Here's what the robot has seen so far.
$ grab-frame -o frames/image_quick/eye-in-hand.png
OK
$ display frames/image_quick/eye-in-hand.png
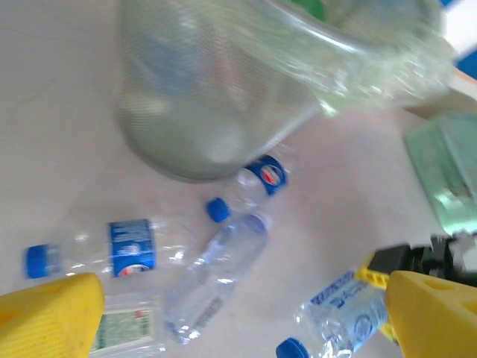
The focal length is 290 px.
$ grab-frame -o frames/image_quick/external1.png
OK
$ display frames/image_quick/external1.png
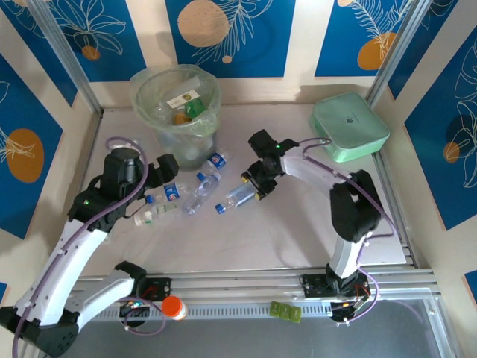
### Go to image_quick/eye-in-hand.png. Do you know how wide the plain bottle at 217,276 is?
Somewhere near 5.7 centimetres.

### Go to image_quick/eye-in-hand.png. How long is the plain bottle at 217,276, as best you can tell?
Probably 16.7 centimetres.

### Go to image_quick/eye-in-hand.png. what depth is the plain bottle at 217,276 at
Looks like 36.4 centimetres.

